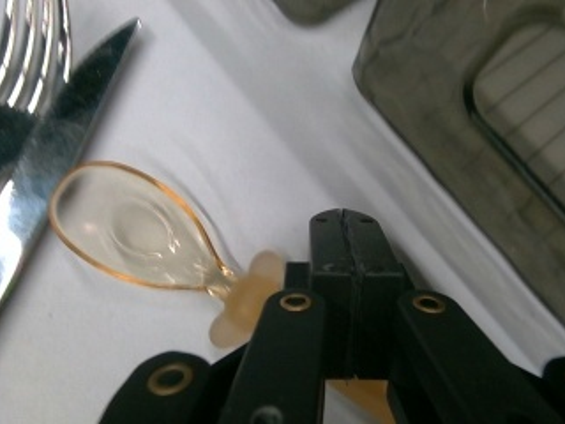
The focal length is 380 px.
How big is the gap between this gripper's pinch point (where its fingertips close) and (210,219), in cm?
3.6

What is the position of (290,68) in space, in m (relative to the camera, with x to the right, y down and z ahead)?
(0.003, -0.048, 0.128)

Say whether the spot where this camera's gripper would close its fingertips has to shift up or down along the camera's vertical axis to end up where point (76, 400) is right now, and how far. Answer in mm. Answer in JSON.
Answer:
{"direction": "down", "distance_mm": 39}

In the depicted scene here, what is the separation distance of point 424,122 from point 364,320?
0.059 meters

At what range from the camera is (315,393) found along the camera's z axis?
4.9 cm

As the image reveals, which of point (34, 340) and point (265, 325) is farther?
point (34, 340)

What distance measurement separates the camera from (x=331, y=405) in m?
0.085

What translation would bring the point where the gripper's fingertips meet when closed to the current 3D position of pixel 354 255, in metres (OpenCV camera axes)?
(0.001, 0.000, -0.032)

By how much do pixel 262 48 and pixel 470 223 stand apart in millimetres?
89

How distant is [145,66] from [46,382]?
9.6 cm

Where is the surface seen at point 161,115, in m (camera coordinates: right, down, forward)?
(-0.037, -0.030, 0.121)

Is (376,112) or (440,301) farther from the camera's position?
(376,112)

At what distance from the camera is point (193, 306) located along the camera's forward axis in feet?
0.347

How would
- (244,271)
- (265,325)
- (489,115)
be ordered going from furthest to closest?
(244,271), (489,115), (265,325)

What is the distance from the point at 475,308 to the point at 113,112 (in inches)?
4.89

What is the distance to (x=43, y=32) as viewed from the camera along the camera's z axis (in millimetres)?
128

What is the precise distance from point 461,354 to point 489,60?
0.059 m

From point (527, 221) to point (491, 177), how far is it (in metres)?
0.014

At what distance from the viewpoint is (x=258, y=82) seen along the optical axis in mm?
126

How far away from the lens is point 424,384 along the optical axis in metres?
0.058

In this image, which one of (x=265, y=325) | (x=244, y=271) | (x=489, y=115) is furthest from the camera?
(x=244, y=271)

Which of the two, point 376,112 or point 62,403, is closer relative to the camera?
point 62,403

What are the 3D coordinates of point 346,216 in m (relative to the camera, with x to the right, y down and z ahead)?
(0.017, 0.001, 0.103)

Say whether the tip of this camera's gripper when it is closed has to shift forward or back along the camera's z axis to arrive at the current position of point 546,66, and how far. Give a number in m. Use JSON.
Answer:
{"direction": "forward", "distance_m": 0.021}

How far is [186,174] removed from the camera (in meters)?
0.116

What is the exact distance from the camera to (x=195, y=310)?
10.6 cm

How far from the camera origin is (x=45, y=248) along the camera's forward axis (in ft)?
0.356
